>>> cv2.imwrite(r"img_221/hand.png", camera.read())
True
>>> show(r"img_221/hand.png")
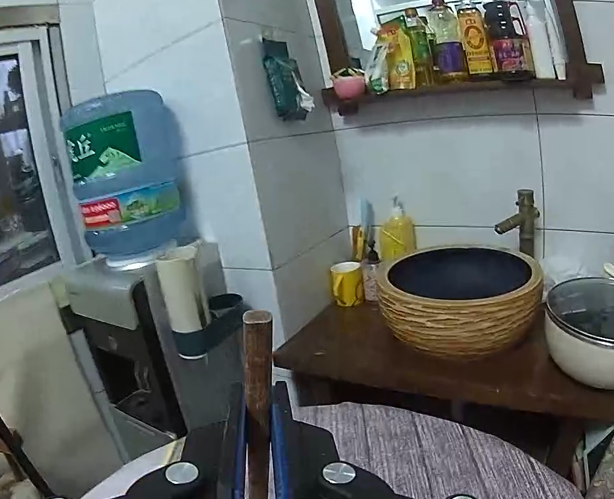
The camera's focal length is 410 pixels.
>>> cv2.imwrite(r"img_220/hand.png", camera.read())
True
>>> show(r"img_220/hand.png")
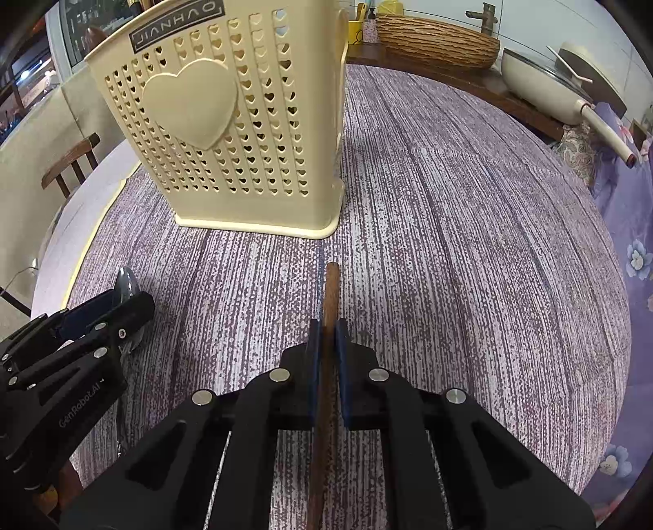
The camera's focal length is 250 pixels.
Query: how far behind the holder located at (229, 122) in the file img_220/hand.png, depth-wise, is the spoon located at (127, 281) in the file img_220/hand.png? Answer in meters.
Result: approximately 0.030 m
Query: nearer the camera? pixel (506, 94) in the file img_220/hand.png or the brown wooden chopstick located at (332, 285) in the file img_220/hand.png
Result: the brown wooden chopstick located at (332, 285) in the file img_220/hand.png
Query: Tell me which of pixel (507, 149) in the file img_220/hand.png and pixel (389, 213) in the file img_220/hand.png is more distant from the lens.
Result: pixel (507, 149) in the file img_220/hand.png
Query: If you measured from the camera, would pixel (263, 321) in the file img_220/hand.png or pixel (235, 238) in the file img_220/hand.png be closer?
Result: pixel (263, 321) in the file img_220/hand.png
